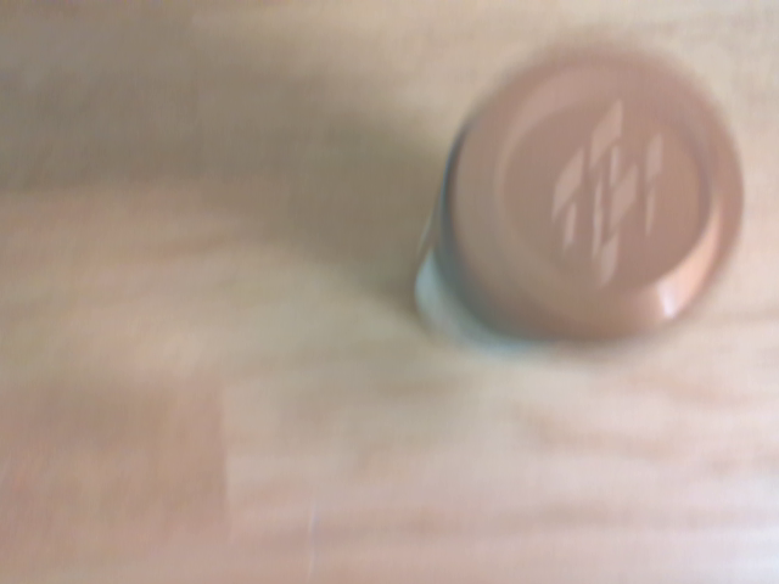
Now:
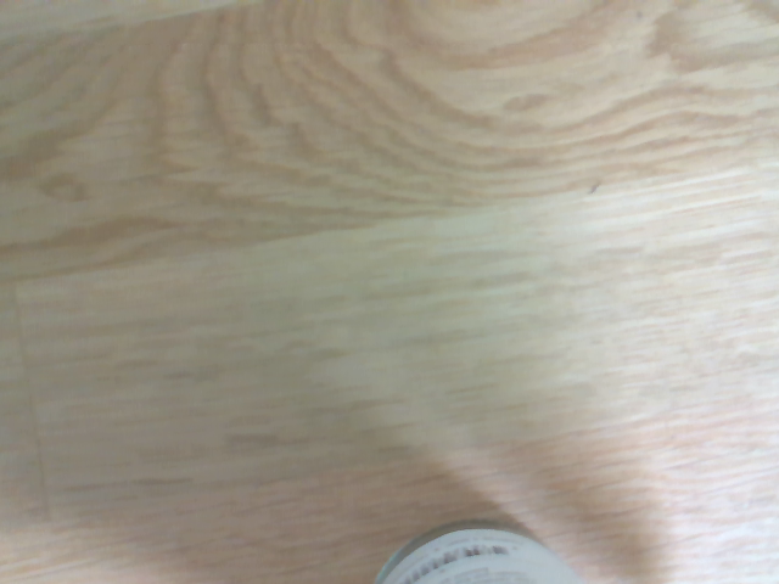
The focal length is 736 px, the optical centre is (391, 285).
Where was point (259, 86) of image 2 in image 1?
out of view
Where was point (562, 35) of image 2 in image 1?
out of view
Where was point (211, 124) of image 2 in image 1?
out of view
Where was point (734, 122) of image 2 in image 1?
out of view
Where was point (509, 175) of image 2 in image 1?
out of view
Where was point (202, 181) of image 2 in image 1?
out of view
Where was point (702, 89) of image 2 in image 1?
out of view
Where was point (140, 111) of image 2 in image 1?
out of view
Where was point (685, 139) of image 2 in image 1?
out of view
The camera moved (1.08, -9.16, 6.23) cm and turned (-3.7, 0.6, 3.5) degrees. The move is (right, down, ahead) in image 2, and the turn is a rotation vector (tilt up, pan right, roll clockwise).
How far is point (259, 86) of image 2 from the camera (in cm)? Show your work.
Match in image 1: out of view, so can't triangulate
Depth ≈ 17.1 cm
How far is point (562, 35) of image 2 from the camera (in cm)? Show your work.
Match in image 1: out of view, so can't triangulate
Depth ≈ 17.5 cm
